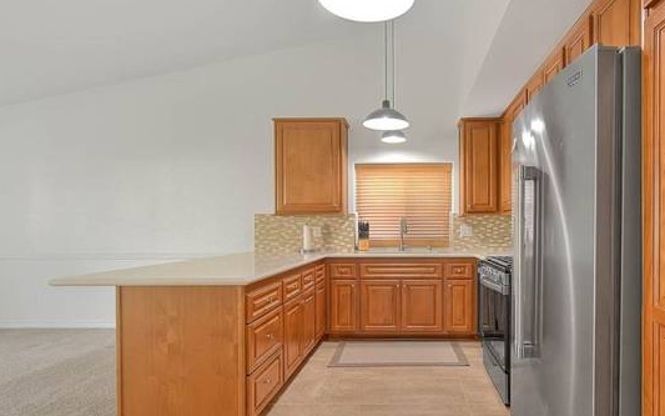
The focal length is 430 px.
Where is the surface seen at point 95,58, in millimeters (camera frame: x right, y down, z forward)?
(-2395, -1513, 5053)

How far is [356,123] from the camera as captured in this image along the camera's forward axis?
5.34 metres

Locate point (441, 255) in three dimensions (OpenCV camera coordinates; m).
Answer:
(1.16, 0.51, 4.46)

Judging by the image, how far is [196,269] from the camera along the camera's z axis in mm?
2811

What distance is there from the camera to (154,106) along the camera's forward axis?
5.67 meters

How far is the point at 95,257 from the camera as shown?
567 cm

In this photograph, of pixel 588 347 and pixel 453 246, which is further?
pixel 453 246

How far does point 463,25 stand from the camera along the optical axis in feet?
14.7

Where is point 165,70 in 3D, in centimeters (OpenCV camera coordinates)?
(-190, -158, 560)

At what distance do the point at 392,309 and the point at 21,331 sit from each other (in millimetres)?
4419

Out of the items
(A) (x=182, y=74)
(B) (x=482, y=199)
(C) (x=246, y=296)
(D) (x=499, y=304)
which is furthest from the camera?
(A) (x=182, y=74)

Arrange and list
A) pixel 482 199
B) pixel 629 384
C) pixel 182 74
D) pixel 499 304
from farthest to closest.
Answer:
pixel 182 74 > pixel 482 199 > pixel 499 304 > pixel 629 384

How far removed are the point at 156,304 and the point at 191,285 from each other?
221mm

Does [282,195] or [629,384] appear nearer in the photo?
[629,384]

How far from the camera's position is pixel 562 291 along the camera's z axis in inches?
56.8

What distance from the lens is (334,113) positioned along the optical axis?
534 cm

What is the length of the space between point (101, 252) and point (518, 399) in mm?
5226

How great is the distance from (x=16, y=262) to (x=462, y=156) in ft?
18.1

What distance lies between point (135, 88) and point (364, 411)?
476 centimetres

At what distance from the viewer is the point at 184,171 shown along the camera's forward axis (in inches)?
219

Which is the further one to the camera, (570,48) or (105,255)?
(105,255)

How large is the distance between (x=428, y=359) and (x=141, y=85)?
15.1 feet

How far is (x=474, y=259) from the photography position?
14.4 feet
